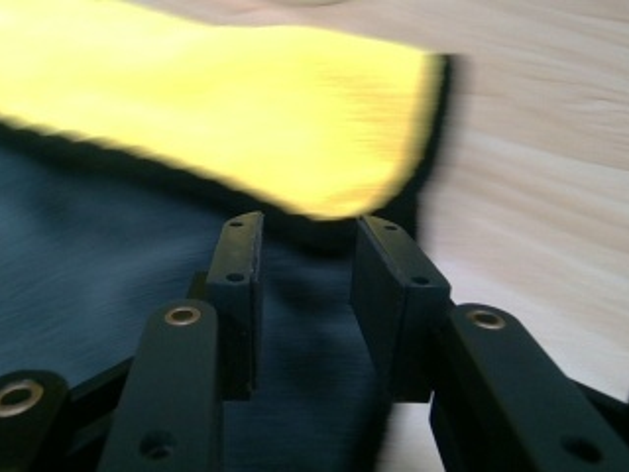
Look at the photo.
**What's the 3D distance pixel x=299, y=408 to pixel x=282, y=103 in centimeters?**
11.4

**need distance pixel x=128, y=59 to pixel x=230, y=276
(in centimeters)**
13.7

**Pick the nearer of pixel x=246, y=441 and pixel x=604, y=299.**
pixel x=246, y=441

**Need the closer of pixel x=299, y=408 and pixel x=230, y=276 to the camera.**
pixel x=230, y=276

